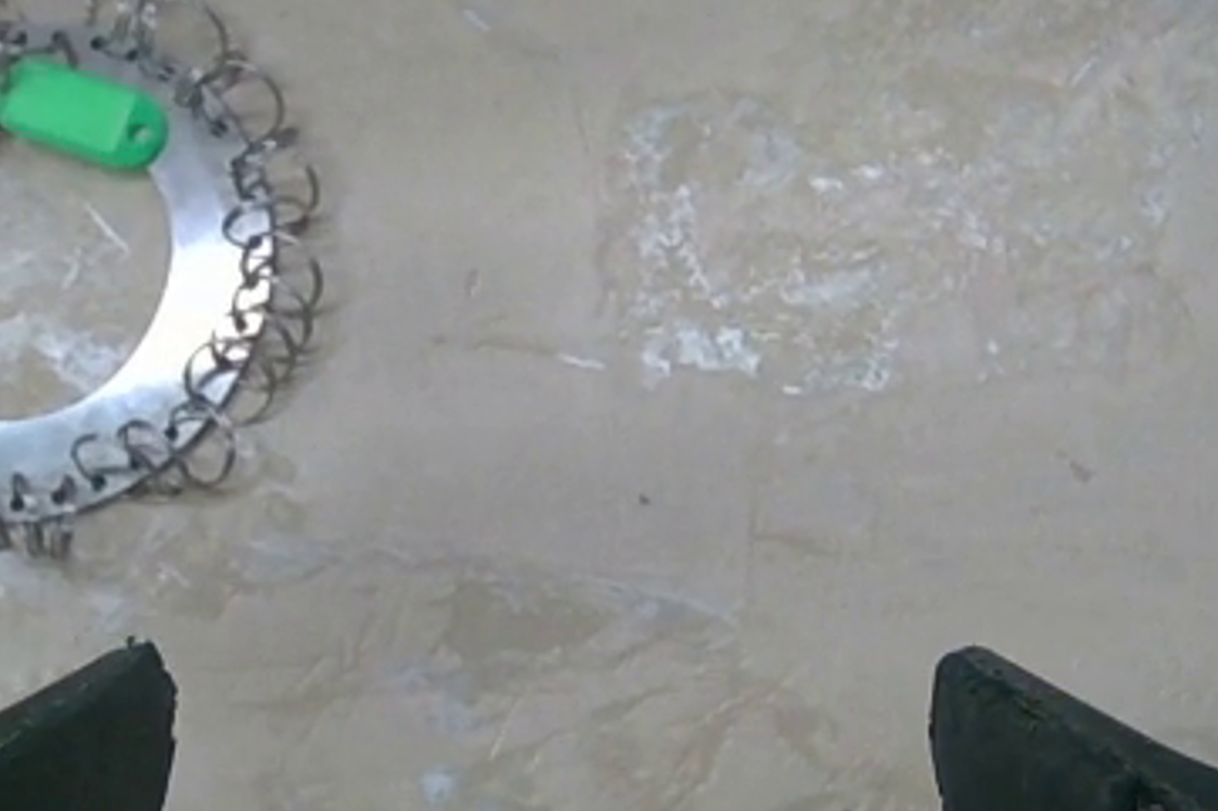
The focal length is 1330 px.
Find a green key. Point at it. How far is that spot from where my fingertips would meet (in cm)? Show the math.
Where the fingertips would meet: pixel (543, 686), depth: about 15.0 cm
Green key: pixel (85, 116), depth: about 35.5 cm
Forward = object depth - fingertip depth = 35.5 - 15.0 = 20.5 cm
Right of the fingertips: about -12.5 cm
Down from the fingertips: about -13.2 cm
Total distance = sqrt(forward^2 + right^2 + down^2) = sqrt(20.5^2 + (-12.5)^2 + (-13.2)^2) = 27.4 cm
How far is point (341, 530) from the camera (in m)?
0.341
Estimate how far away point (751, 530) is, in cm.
33.0
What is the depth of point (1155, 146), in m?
0.333
